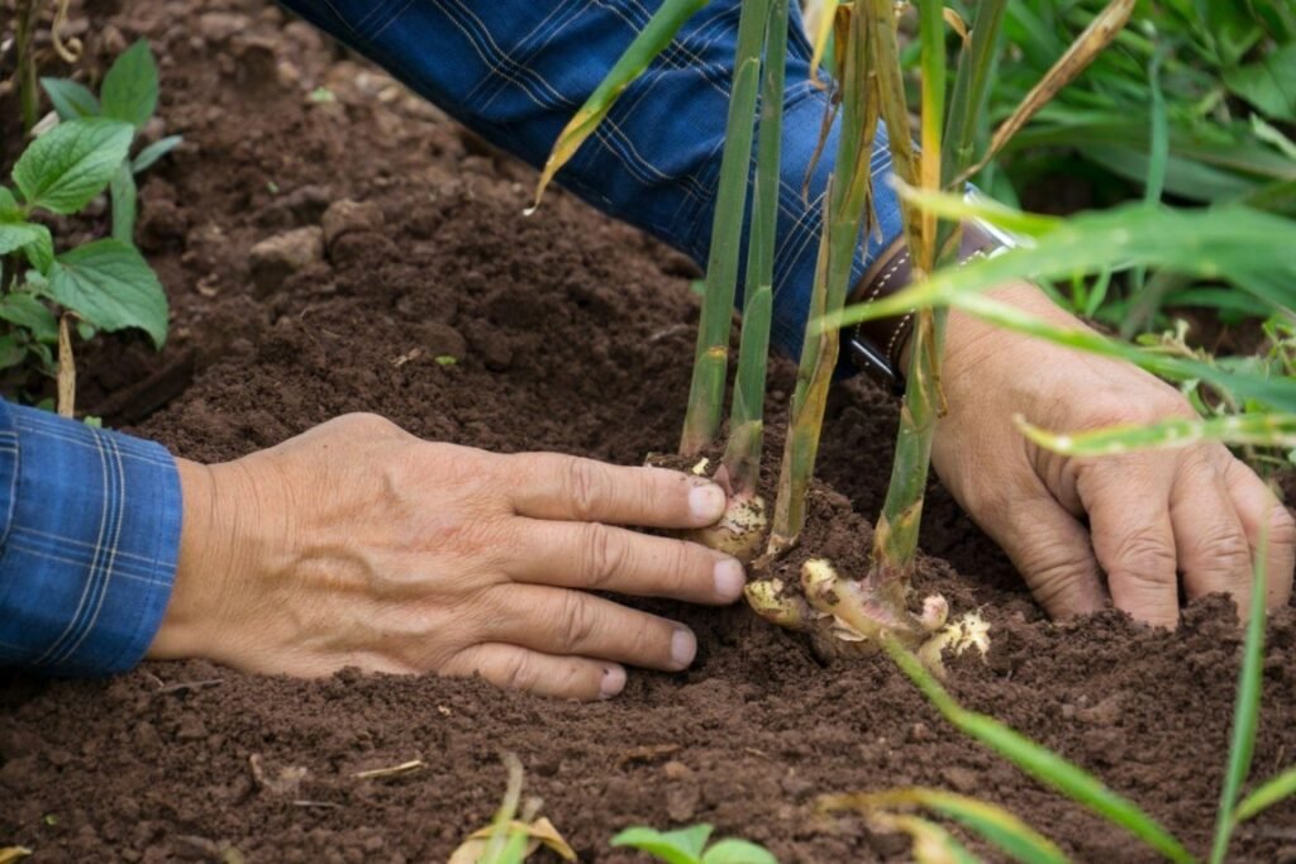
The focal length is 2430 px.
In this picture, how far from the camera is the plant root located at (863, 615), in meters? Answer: 0.76 meters
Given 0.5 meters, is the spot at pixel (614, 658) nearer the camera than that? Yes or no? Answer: no
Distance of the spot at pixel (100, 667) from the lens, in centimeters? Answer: 76 centimeters
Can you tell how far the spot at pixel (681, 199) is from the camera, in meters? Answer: 0.94 meters
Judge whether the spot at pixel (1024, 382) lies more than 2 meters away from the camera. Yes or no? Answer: no
